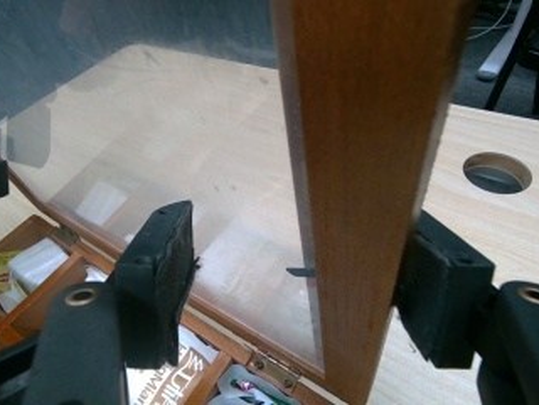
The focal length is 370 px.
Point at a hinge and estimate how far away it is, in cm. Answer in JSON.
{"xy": [283, 375], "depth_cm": 17.3}
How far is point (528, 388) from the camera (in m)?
0.05
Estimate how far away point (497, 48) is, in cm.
149.0
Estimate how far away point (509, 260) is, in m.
0.25
